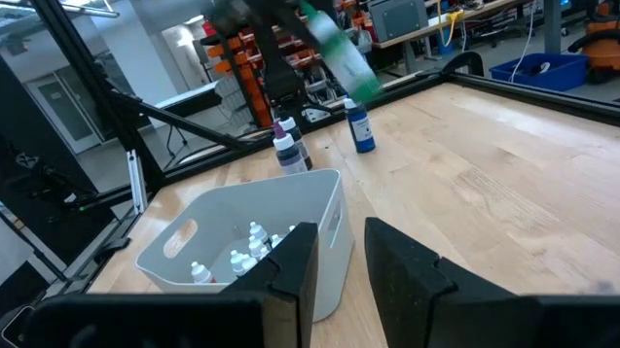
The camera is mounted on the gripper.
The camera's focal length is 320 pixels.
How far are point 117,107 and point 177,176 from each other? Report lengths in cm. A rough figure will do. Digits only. 19
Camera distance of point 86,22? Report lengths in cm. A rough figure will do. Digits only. 385
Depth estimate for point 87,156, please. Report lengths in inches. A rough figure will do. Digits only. 146
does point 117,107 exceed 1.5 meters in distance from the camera no
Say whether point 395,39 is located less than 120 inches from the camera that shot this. yes
